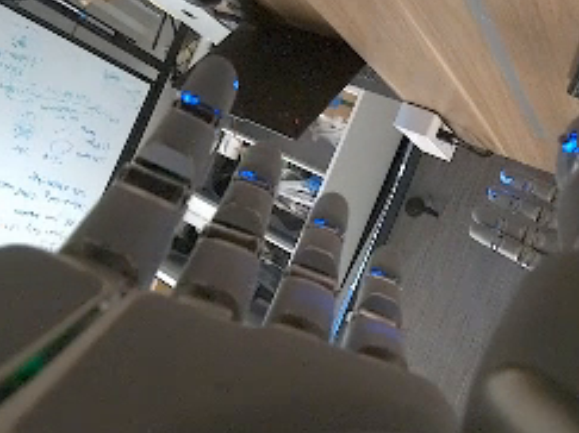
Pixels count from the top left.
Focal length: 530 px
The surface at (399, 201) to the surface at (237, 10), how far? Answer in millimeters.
approx 1712 mm
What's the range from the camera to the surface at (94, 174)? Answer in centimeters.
Roughly 233.5 cm from the viewpoint.
